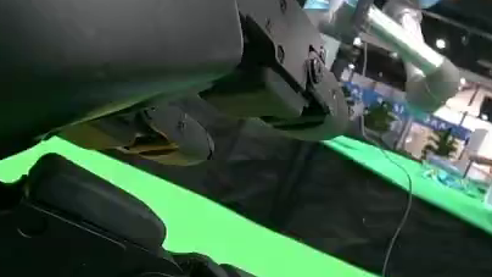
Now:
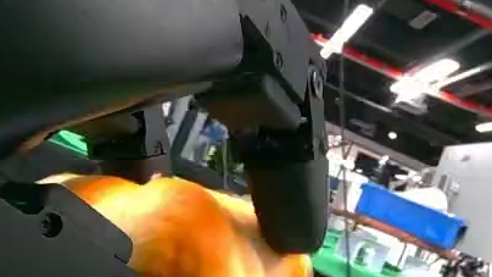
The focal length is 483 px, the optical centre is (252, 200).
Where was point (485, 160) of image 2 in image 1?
out of view
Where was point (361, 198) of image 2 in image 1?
out of view
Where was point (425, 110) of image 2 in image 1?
out of view
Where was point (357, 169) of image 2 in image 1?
[482, 115]
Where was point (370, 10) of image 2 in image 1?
out of view
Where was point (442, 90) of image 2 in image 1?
out of view
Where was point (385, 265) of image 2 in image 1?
out of view
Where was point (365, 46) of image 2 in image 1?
out of view
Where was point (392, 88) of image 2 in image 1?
out of view
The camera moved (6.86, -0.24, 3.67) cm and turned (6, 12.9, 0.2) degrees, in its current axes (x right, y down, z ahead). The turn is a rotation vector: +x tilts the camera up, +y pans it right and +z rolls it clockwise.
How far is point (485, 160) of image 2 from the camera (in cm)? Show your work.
Match in image 1: out of view, so can't triangulate
Depth: about 144.6 cm
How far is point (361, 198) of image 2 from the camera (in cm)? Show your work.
Match in image 1: out of view, so can't triangulate
Depth: about 111.3 cm
